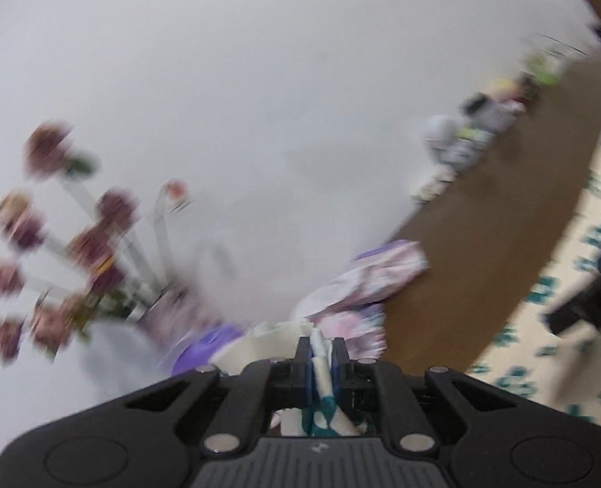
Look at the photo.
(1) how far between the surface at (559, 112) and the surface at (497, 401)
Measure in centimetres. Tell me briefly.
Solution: About 68.0 centimeters, straight-line.
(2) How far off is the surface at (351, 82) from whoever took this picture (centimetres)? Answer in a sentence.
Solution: I'd say 69.3 centimeters.
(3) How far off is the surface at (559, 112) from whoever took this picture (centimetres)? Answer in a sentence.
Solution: The surface at (559, 112) sits about 46.9 centimeters away.
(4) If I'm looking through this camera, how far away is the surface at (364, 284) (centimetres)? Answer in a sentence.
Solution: It's 44.6 centimeters away.
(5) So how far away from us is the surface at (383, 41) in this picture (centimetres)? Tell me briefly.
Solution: 70.3 centimeters or so.
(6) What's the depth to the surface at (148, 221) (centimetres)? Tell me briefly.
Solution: Close to 63.0 centimeters.
